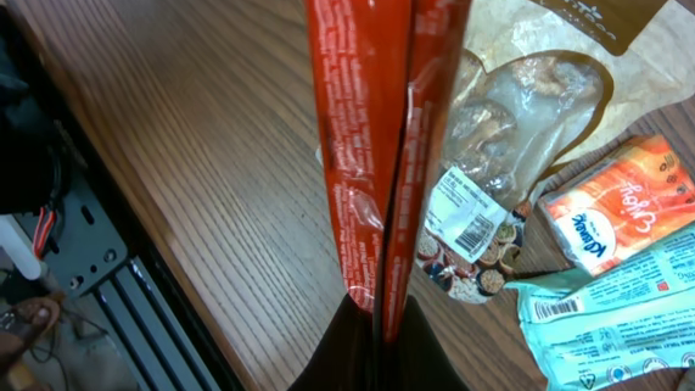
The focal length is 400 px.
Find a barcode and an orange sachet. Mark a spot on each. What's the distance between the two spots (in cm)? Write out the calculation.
Barcode: pixel (469, 223), depth ~ 23.5 cm
Orange sachet: pixel (627, 201), depth ~ 22.1 cm
Difference in the image plane ~ 8.8 cm
Depth difference = 23.5 - 22.1 = 1.4 cm
Total distance = sqrt(difference in the image plane**2 + depth difference**2) = sqrt(8.8**2 + 1.4**2) = 8.9 cm
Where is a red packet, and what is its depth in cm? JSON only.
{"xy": [380, 135], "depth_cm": 7.4}
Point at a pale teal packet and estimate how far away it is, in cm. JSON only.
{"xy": [645, 300], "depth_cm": 22.4}
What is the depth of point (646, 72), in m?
0.22
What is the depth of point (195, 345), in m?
0.29
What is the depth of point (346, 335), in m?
0.07
